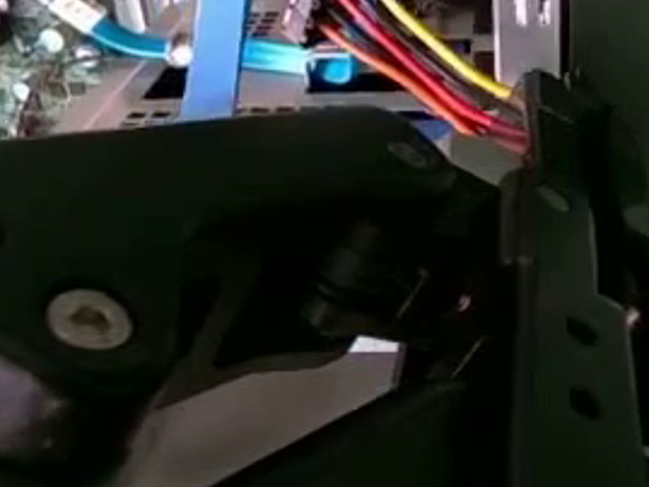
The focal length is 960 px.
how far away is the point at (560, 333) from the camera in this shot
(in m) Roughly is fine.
0.09 metres
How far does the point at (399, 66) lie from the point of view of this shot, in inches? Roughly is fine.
7 inches
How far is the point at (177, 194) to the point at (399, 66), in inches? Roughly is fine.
3 inches
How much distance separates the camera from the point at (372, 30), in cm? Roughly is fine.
16 centimetres
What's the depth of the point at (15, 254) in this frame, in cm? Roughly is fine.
8 centimetres
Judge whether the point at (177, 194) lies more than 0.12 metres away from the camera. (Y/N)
N
